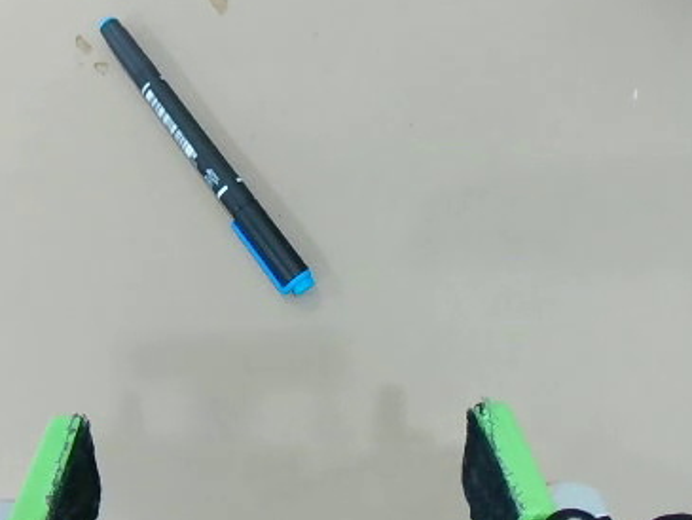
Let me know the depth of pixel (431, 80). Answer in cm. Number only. 24.8
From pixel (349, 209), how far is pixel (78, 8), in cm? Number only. 13.9
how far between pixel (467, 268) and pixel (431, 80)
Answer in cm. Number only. 7.0
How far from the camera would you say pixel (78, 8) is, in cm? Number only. 25.3
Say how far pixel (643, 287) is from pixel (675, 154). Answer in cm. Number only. 5.3
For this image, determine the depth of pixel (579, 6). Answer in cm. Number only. 25.1
